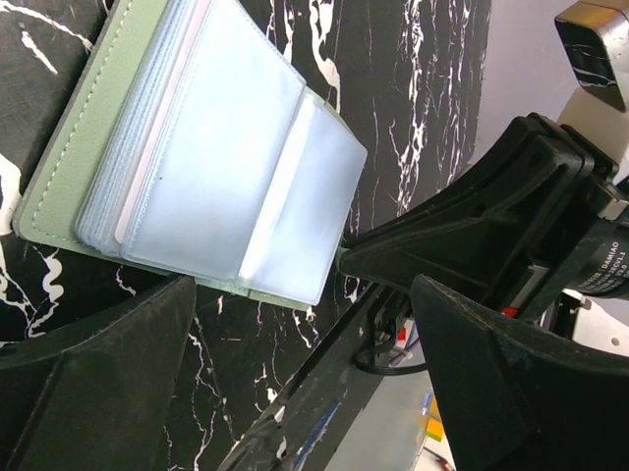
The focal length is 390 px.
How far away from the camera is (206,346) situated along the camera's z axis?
0.175 meters

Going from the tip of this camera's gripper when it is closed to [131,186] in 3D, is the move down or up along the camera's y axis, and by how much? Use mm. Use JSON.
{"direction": "up", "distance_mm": 34}

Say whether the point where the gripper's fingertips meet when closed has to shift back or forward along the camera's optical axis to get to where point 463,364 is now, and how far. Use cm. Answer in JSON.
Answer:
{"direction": "back", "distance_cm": 4.7}

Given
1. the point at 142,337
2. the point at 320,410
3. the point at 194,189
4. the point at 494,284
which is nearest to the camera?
the point at 142,337

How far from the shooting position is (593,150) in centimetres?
17.0

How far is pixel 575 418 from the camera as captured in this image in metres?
0.061

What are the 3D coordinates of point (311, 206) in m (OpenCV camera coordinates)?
(0.002, -0.016, 0.196)

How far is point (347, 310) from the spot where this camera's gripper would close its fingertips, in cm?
17.4

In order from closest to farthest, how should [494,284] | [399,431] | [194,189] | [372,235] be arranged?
[194,189], [494,284], [372,235], [399,431]

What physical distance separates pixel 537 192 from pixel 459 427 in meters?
0.118

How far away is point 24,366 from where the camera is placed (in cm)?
6.1

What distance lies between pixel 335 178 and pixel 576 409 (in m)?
0.161

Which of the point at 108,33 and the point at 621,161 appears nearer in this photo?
the point at 108,33

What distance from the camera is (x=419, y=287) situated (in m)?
0.144

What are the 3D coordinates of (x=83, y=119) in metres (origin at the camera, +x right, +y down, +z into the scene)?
(-0.062, -0.033, 0.105)

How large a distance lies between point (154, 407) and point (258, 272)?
7.6 cm

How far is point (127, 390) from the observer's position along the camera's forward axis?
0.094 metres

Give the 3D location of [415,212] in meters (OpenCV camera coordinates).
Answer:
(0.060, -0.015, 0.214)

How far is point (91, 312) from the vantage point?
4.92 inches

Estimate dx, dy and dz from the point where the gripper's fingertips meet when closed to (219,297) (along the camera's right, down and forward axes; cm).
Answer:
(-3.8, 0.9, 2.5)

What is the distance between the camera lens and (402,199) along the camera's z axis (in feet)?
1.150

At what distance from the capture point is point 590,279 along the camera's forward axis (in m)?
0.189

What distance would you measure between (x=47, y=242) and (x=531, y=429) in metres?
0.124

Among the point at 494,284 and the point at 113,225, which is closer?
the point at 113,225

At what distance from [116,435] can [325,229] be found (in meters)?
0.140

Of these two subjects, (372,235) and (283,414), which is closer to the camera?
(372,235)
